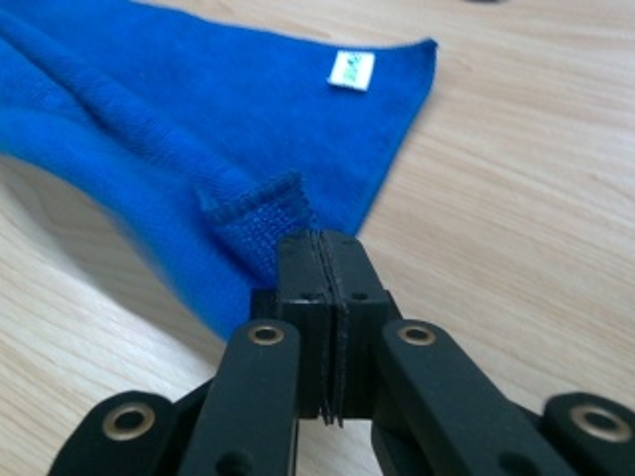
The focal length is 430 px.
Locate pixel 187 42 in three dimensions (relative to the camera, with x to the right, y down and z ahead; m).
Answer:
(-0.078, -0.117, 0.250)

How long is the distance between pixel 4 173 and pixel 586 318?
250mm

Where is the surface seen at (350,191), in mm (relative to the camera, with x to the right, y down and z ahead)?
(14, -20, 187)

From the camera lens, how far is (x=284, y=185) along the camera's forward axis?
0.458 feet

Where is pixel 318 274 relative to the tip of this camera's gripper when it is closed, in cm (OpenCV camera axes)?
(0.2, 0.1, -2.4)

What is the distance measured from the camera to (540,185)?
194mm

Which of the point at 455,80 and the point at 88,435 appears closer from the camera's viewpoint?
the point at 88,435

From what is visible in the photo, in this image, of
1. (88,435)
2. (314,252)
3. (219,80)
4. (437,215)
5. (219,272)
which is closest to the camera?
(88,435)

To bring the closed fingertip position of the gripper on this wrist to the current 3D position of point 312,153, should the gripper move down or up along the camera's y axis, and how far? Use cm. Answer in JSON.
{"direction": "up", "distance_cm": 4.5}

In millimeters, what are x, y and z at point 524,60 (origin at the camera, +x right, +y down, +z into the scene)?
(114, -99, 250)

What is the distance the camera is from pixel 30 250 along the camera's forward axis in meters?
0.167

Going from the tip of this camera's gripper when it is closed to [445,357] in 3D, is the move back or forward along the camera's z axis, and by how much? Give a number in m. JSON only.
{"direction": "back", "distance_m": 0.046}

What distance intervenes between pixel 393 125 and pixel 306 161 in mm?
48

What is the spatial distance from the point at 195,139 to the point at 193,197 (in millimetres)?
39

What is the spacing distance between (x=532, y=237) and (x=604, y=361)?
51mm

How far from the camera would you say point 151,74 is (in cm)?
23.5

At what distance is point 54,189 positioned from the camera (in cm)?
18.6

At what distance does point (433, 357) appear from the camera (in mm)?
66

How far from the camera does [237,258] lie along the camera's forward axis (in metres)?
0.154

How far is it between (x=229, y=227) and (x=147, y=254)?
42 millimetres

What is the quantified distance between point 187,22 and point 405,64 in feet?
0.451

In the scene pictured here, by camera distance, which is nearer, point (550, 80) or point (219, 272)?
point (219, 272)

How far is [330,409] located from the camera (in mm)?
83

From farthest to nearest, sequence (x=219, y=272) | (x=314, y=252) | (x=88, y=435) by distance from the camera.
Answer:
1. (x=219, y=272)
2. (x=314, y=252)
3. (x=88, y=435)

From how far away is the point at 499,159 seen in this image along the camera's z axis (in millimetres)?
203

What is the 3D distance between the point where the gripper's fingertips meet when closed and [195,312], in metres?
0.058

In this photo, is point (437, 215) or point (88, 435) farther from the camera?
point (437, 215)
